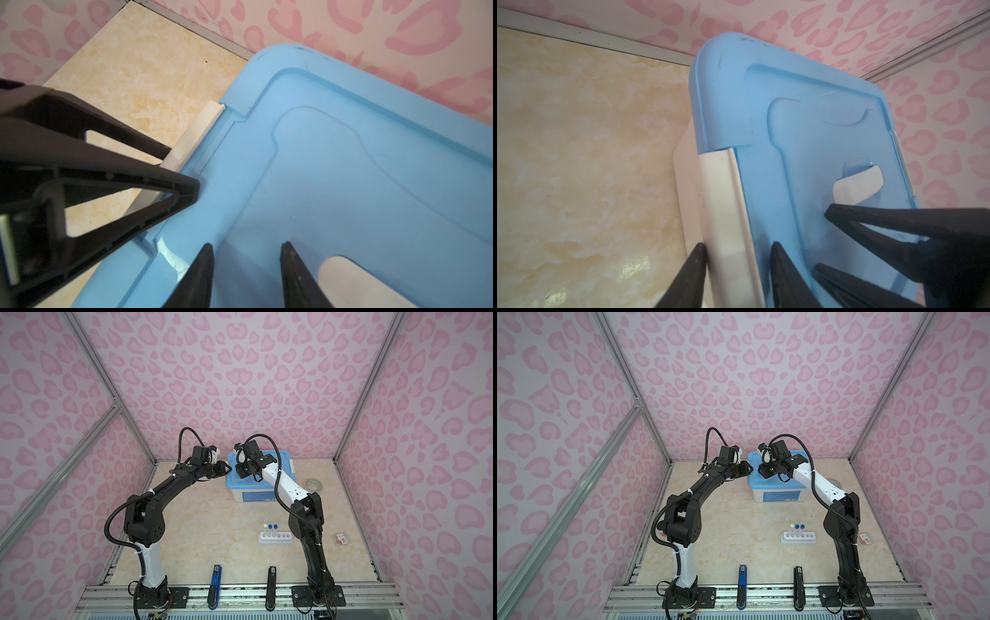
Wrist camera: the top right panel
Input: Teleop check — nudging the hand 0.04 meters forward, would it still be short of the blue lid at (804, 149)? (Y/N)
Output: Y
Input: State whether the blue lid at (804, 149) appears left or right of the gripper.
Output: right
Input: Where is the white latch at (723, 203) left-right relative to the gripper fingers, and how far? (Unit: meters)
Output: left by 0.005 meters
